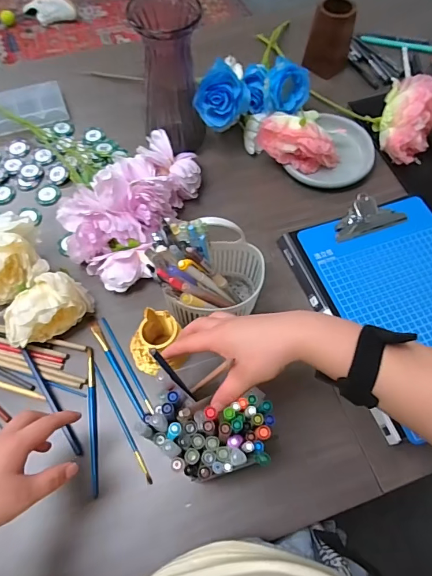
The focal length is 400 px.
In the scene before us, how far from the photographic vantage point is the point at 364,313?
0.536 meters

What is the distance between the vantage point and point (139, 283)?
56.8cm

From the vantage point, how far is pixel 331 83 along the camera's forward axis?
2.516ft

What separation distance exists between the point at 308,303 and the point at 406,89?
378mm

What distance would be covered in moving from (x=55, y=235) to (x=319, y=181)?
413mm

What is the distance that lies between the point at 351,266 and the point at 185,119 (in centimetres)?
33.0

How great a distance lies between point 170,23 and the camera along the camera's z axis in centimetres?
54.9

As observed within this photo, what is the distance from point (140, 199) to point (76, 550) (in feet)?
1.401

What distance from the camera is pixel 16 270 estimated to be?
1.714ft

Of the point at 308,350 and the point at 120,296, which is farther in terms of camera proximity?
the point at 120,296

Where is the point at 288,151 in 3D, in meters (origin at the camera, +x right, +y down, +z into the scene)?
(0.110, -0.208, 0.613)

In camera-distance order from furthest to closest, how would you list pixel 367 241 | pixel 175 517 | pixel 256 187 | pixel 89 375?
pixel 256 187 → pixel 367 241 → pixel 89 375 → pixel 175 517

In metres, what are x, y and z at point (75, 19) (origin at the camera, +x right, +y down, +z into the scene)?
(-0.697, -1.335, 2.007)

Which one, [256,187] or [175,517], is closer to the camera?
[175,517]

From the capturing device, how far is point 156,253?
1.460ft

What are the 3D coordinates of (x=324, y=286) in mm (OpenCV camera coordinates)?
(149, -2, 553)

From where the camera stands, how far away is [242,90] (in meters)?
0.588

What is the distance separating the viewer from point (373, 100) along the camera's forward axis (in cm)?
70.1

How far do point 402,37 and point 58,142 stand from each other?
0.718 m

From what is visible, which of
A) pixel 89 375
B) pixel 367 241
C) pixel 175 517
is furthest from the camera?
pixel 367 241

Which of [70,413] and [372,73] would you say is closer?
[70,413]

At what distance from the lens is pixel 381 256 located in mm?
578

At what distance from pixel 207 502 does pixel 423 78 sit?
2.241ft
